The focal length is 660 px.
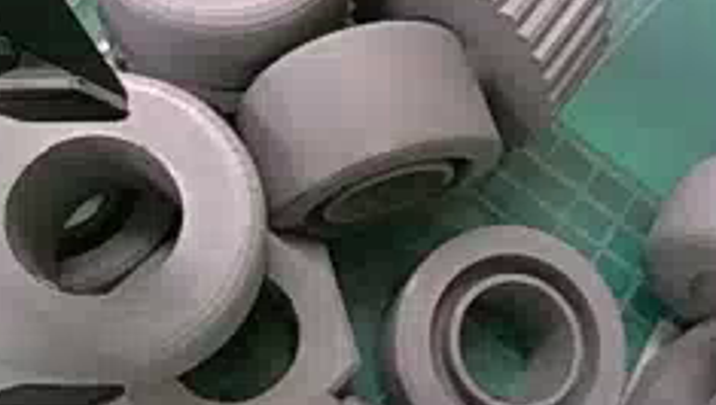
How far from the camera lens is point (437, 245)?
1.054ft

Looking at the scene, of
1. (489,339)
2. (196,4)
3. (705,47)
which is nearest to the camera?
(196,4)

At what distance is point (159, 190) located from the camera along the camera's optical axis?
0.24 m

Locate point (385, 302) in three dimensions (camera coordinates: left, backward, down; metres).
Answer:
(-0.013, -0.310, 0.048)

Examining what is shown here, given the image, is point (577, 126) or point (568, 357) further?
point (577, 126)

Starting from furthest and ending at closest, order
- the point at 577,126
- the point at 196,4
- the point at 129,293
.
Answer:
the point at 577,126 > the point at 196,4 > the point at 129,293

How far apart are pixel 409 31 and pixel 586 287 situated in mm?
126

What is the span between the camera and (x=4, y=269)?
0.637 ft

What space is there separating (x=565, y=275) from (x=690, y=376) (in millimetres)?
73

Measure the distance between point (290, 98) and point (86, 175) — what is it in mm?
75

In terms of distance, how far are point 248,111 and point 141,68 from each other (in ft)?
0.17

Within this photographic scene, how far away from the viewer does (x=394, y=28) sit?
9.36 inches

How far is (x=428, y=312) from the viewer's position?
256mm

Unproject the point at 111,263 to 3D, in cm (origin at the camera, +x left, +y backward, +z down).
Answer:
(8.8, -24.2, 2.2)

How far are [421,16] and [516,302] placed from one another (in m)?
0.13

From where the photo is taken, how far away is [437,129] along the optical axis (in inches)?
8.97

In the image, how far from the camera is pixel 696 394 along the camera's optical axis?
0.861ft

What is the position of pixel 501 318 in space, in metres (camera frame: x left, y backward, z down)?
(-0.069, -0.308, 0.056)

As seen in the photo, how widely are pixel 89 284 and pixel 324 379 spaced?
3.56 inches

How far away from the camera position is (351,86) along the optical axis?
0.754 ft

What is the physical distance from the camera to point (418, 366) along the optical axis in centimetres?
24.9

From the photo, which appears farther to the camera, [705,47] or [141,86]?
[705,47]

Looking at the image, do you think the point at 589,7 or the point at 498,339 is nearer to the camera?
the point at 589,7
